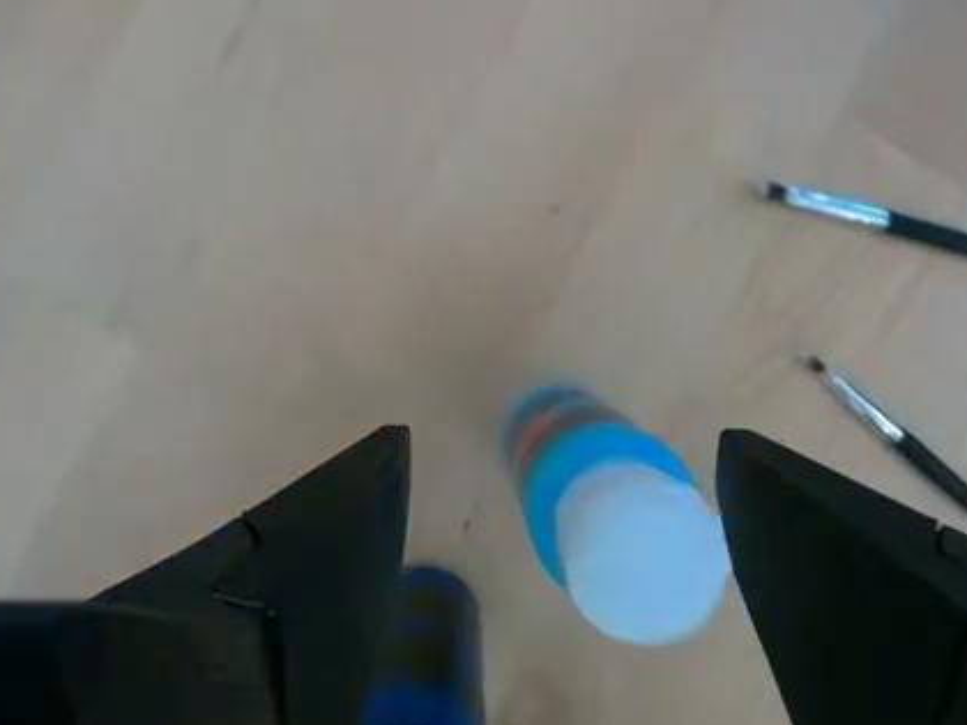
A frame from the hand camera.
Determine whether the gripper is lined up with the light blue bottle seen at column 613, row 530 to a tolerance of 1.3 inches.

yes

